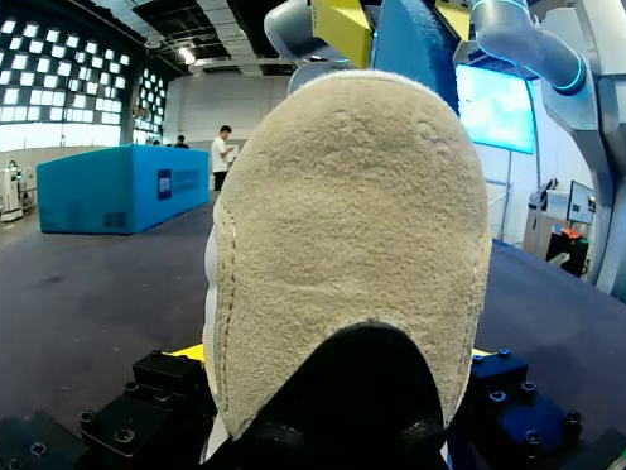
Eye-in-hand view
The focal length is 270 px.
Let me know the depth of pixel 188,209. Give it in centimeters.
55 centimetres
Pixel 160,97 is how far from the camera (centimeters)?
553 centimetres
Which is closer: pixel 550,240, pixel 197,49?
pixel 550,240
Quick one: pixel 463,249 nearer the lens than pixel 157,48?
yes
